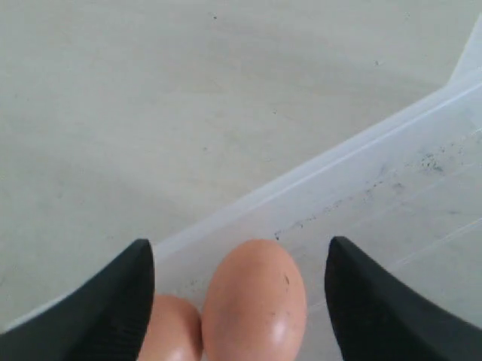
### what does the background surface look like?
plain, pale greyish

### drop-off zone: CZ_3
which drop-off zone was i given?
CZ_3

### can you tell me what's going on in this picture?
two smooth, peach-coloured, egg-shaped things sit near the bottom, partly cut off by the edge of the photo. dark gripper fingers reach in on both sides of them. a whitish, see-through-looking strip runs diagonally across a plain pale background.

### Distance from the jaw tips to the larger egg at 255,301 along the approach axis? Use cm.
1.1

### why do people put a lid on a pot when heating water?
it keeps the heat in so the water boils faster.

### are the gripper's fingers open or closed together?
open

### Sideways, where's the larger egg at 255,301 compared to the fingertips? Use cm.
right: 0.7

